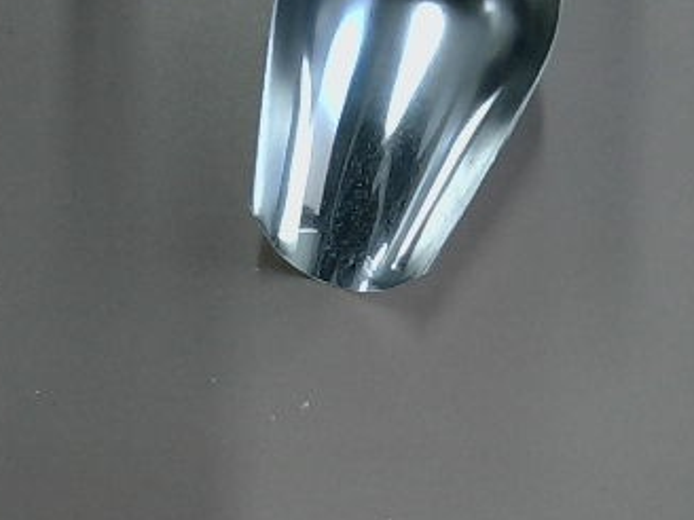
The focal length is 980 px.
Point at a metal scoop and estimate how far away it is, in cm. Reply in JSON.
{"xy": [417, 3], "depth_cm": 34.6}
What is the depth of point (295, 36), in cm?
34.2
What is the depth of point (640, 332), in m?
0.37
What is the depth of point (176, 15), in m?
0.37
